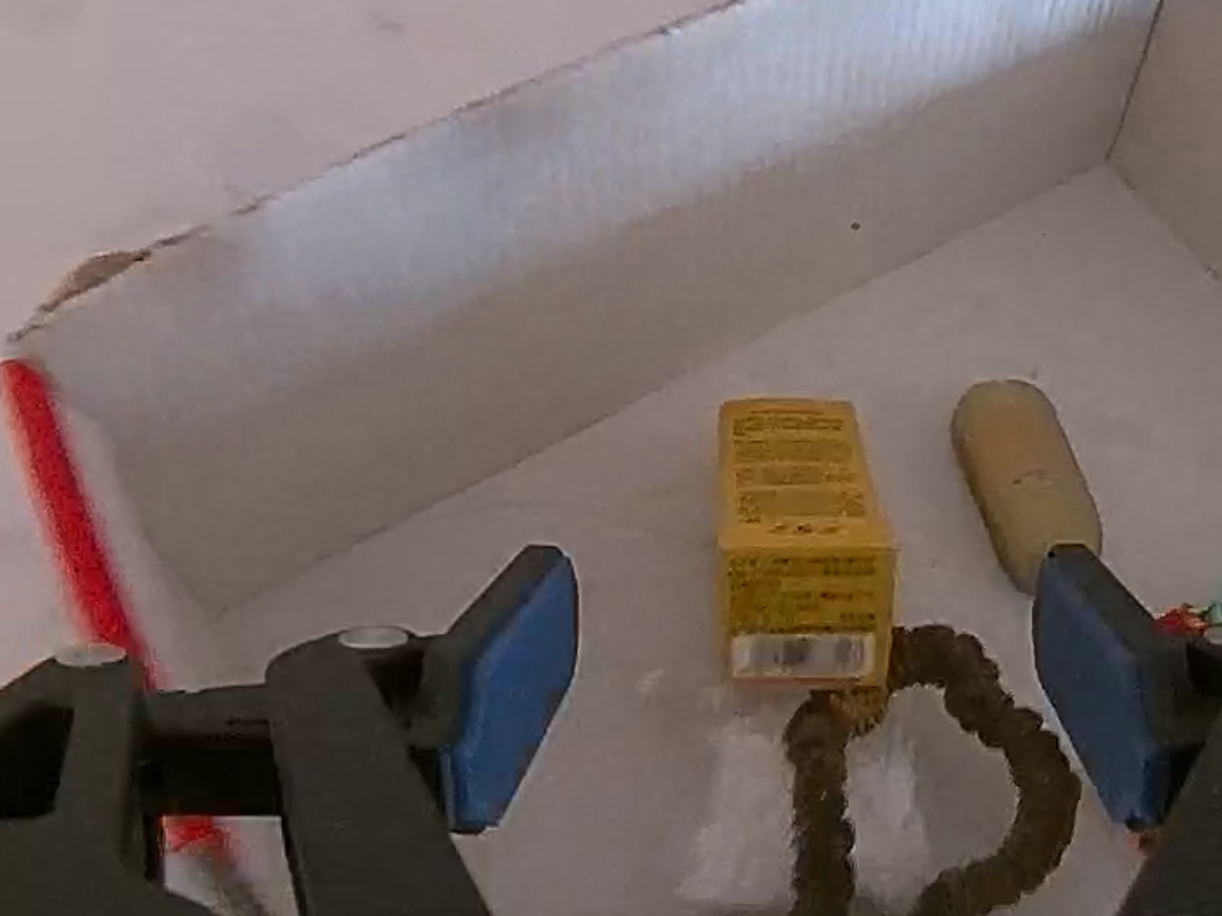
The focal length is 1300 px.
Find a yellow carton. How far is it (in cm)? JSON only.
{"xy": [806, 560], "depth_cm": 22.4}
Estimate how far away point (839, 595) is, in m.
0.226
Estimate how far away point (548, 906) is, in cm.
23.8
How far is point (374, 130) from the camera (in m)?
0.364
